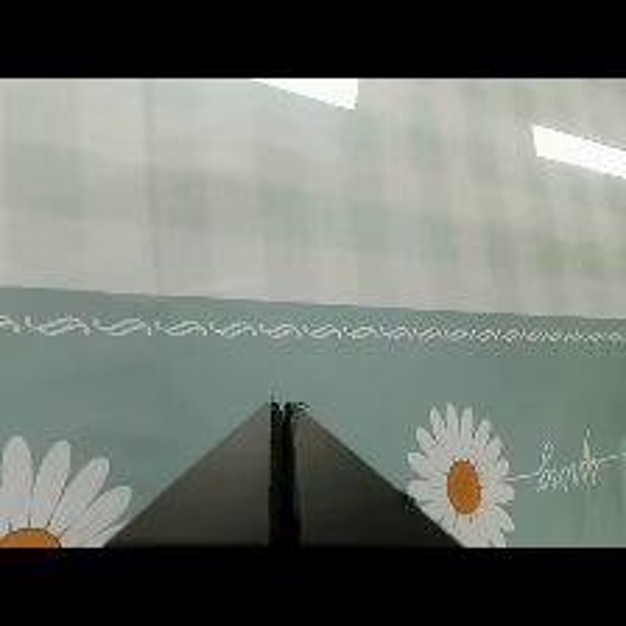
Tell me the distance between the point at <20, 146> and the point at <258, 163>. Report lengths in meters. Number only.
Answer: 0.150
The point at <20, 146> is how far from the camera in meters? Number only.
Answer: 0.341
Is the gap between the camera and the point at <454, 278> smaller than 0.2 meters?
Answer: no
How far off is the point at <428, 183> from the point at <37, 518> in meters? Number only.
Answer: 0.387
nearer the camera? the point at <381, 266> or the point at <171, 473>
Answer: point at <171, 473>
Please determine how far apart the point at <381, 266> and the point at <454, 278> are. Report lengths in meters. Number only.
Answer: 0.083
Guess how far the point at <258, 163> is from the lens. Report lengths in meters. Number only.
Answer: 0.435
